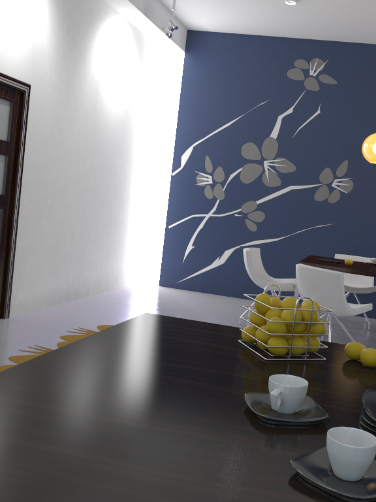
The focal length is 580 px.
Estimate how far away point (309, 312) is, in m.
1.568
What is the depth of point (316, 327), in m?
1.587
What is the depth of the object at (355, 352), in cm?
164.5
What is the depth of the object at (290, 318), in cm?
157.2
